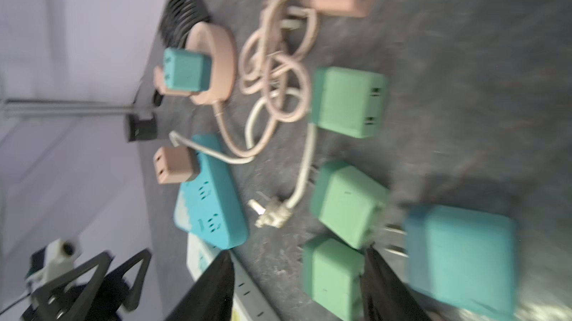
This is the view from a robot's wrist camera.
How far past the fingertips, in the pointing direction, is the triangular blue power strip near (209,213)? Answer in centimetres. 17
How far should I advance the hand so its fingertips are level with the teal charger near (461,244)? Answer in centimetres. 2
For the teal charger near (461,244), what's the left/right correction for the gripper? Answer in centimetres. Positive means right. 8
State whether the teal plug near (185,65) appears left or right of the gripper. left
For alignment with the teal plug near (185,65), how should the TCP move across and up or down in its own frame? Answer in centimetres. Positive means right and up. (-12, 3)
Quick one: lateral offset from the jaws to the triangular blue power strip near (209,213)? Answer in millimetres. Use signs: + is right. -109
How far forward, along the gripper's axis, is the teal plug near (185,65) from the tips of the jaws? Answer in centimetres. 21
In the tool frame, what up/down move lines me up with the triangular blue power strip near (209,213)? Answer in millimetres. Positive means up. -136
